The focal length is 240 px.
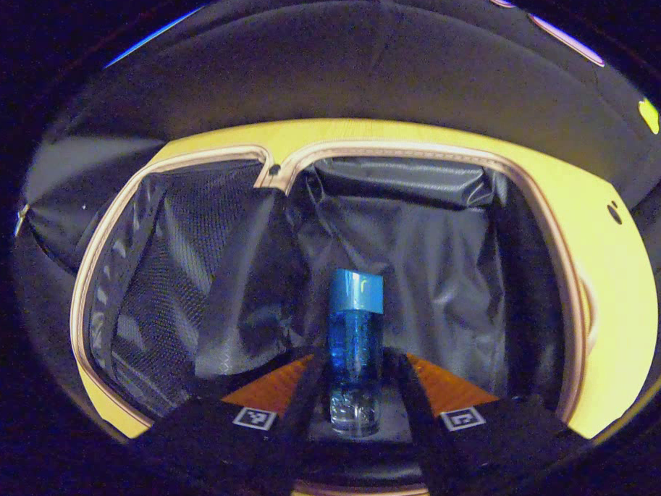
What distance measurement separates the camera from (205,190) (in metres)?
0.223

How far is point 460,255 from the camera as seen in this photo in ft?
0.579

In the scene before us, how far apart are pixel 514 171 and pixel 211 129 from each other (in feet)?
1.556

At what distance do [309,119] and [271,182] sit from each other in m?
0.234

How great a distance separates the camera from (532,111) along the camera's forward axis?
179 millimetres

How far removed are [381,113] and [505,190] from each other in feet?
0.760

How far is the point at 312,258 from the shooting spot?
7.32 inches

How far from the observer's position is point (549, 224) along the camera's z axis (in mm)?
119

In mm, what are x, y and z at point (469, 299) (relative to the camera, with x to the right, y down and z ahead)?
(109, 46, 158)

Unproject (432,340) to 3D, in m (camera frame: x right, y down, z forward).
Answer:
(0.072, 0.077, 0.146)

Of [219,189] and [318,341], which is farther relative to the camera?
[219,189]

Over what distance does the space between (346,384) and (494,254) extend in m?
0.171

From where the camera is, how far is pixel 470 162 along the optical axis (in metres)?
0.176

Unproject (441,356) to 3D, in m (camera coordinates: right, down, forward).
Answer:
(0.078, 0.090, 0.140)

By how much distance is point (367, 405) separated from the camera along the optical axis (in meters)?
0.106

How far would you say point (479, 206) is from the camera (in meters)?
0.192

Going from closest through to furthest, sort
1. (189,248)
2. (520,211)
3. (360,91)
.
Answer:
1. (520,211)
2. (189,248)
3. (360,91)

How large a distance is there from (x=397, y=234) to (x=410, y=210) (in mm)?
32

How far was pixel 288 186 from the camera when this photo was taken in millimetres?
180

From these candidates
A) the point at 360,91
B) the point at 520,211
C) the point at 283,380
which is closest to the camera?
the point at 283,380

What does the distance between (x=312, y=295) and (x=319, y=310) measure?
0.55 inches

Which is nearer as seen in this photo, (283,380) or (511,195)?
(283,380)

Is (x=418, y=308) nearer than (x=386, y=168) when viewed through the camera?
Yes
